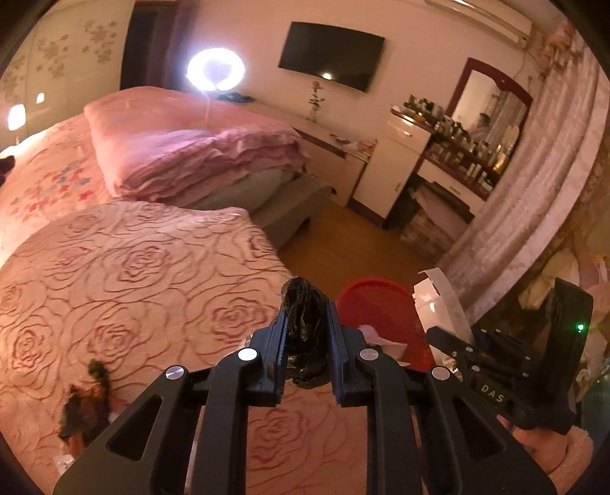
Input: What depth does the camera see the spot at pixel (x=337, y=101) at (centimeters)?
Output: It's roughly 168.2 centimeters from the lens.
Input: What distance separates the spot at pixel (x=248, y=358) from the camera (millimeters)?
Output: The depth is 71 millimeters.
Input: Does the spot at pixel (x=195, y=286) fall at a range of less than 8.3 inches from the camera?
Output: no
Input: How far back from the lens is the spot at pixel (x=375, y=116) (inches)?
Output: Around 62.4 inches.
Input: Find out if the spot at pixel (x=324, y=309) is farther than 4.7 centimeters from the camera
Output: yes
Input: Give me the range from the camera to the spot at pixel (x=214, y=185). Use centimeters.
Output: 70.7 centimeters, roughly.
